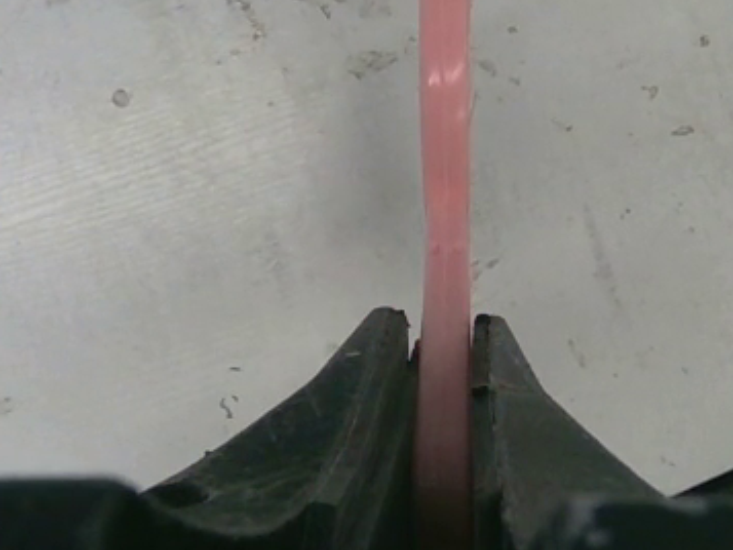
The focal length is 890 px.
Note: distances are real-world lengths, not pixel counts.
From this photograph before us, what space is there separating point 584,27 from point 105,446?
0.880ft

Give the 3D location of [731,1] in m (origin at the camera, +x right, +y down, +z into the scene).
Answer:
(0.174, -0.130, 0.398)

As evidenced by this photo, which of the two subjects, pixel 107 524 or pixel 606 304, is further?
pixel 606 304

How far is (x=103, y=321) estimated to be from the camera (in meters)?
0.36

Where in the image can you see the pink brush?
(444, 95)

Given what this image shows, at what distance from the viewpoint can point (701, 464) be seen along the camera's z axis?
1.306 ft

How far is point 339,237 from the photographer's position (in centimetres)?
37.6

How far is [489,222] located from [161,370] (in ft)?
0.49

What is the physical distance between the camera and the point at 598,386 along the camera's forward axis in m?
0.39

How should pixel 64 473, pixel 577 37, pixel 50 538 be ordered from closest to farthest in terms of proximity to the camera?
pixel 50 538, pixel 64 473, pixel 577 37

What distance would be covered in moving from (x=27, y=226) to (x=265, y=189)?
92 mm

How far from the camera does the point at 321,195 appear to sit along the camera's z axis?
37.4 cm

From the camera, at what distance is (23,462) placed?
0.36 m

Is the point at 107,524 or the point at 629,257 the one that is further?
the point at 629,257

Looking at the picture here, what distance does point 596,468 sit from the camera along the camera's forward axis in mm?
81

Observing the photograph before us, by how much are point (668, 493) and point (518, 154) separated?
168 mm

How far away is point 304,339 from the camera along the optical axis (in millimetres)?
374

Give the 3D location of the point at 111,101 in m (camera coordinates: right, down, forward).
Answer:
(-0.100, -0.069, 0.364)
